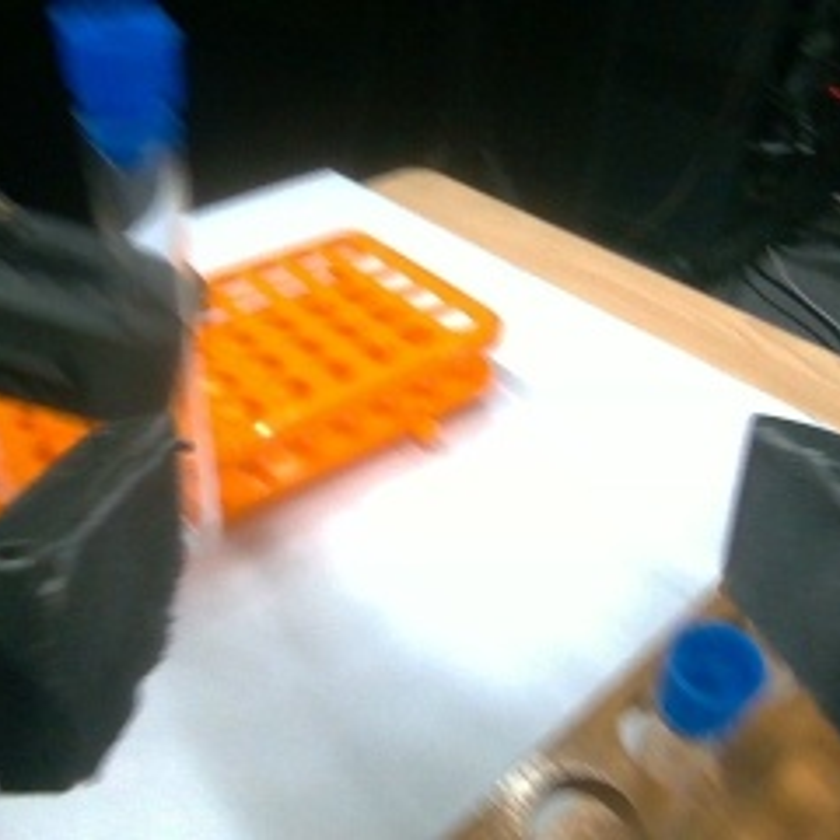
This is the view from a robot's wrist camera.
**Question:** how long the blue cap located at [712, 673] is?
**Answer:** Around 2.1 cm, longest side.

